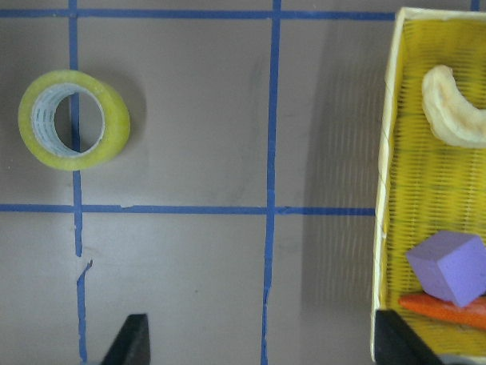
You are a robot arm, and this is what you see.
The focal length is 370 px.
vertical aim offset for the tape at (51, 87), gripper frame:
14.0 centimeters up.
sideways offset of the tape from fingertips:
21.1 centimeters to the left.
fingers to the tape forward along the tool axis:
25.8 centimeters.
